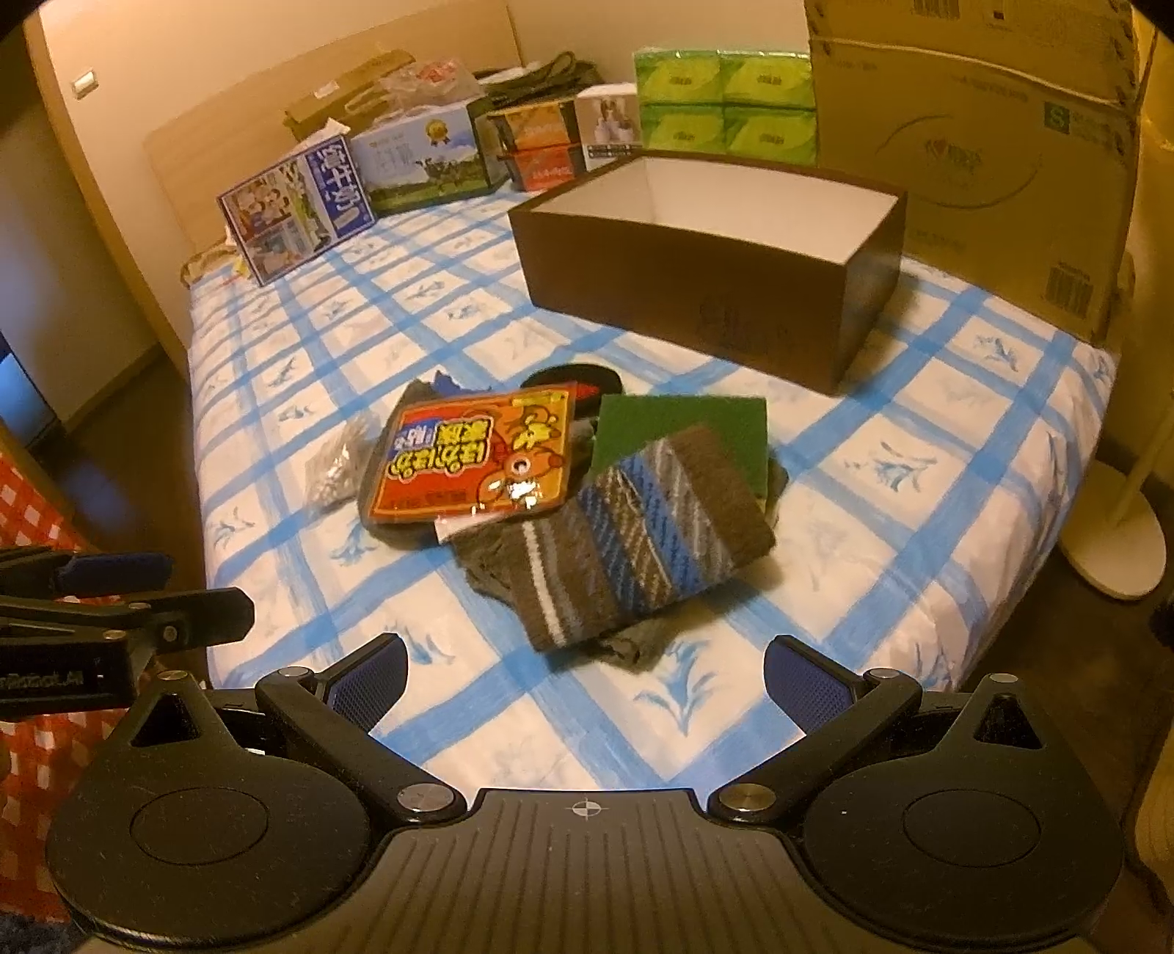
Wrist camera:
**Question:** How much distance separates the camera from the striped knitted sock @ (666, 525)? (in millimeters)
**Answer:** 295 millimeters.

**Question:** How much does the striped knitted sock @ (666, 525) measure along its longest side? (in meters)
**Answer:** 0.147 meters.

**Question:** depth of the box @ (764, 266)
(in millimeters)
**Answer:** 366 millimeters.

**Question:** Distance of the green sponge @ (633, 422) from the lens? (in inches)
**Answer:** 14.0 inches.

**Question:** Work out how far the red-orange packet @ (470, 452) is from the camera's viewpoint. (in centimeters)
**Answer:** 37.5 centimeters.

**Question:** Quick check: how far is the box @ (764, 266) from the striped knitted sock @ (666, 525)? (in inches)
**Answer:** 8.7 inches.

